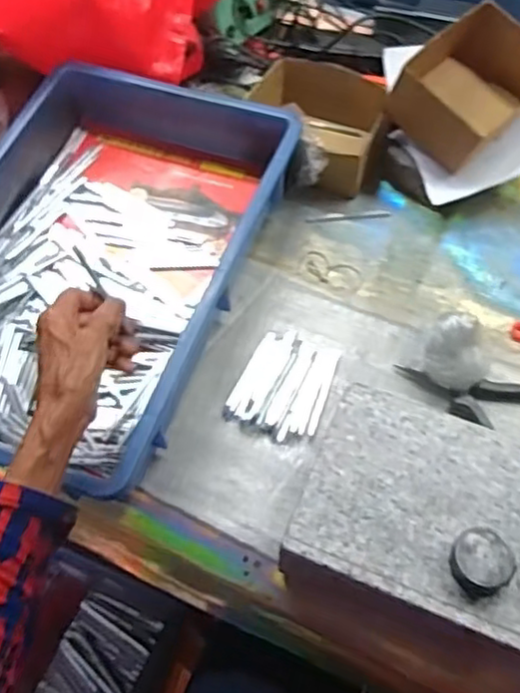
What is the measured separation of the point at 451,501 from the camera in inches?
18.85

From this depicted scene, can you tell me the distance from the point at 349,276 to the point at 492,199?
194 mm

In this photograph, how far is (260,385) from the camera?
0.617 metres

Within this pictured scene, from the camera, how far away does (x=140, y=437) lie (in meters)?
0.519

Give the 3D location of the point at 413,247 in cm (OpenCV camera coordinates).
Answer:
(16.1, -10.4, 69.6)

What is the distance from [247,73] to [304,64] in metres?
0.121

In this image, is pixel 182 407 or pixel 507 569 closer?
pixel 507 569

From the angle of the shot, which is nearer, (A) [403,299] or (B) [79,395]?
(B) [79,395]

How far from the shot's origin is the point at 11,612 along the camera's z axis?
1.381 ft

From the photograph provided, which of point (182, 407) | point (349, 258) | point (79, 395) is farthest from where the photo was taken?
point (349, 258)

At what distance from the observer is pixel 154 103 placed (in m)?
0.746

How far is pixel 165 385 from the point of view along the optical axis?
1.767 feet

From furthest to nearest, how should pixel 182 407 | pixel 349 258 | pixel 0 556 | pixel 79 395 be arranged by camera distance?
pixel 349 258 > pixel 182 407 > pixel 79 395 > pixel 0 556

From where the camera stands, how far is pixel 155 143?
2.542ft

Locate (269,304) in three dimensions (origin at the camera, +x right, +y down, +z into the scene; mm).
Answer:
(10, -43, 670)

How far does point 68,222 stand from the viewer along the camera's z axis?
0.719 m

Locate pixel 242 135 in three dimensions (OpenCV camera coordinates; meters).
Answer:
(-0.020, -0.237, 0.736)

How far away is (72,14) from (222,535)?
0.549 meters

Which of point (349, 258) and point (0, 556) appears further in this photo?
point (349, 258)

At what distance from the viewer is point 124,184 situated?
0.744 meters

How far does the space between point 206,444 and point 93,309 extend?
159 mm

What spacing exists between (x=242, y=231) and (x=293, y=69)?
0.276m

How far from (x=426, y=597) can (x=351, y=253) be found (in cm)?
36.3
